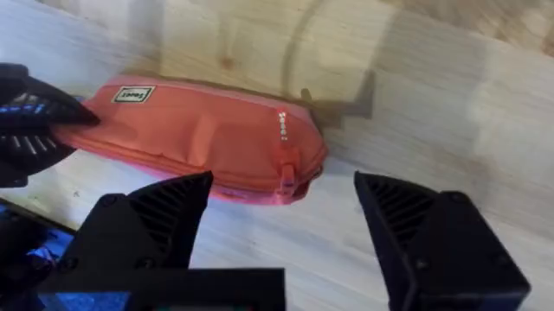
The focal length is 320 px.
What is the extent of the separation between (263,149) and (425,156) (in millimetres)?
147

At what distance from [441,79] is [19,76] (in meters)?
0.309

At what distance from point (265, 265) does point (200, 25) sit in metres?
0.273

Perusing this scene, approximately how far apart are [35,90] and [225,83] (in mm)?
144

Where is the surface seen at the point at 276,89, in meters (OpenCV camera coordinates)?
(-0.004, -0.056, 0.288)

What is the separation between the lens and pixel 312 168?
0.240 m

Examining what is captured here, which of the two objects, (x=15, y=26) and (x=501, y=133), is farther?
(x=15, y=26)

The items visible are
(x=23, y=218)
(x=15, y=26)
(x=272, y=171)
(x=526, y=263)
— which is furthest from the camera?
(x=23, y=218)

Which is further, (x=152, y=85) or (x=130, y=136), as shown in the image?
(x=152, y=85)

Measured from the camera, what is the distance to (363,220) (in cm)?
32.1

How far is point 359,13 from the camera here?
0.248 meters

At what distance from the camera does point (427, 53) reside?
24.7cm

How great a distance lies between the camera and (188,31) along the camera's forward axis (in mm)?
287

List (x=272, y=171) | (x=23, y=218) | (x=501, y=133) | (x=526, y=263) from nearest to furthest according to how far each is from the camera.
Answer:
(x=272, y=171) < (x=501, y=133) < (x=526, y=263) < (x=23, y=218)

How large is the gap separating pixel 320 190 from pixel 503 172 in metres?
0.159

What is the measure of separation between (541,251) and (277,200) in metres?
0.250

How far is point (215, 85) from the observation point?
30.1 cm

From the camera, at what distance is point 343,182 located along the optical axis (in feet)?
1.014

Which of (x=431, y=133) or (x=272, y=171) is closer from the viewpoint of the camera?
(x=272, y=171)

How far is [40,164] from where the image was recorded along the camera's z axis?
0.249 m

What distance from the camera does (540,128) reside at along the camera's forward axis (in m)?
0.249

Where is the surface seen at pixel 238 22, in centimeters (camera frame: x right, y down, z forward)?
(-3.6, -11.1, 27.3)

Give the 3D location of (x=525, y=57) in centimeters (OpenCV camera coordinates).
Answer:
(18.0, -6.9, 23.3)
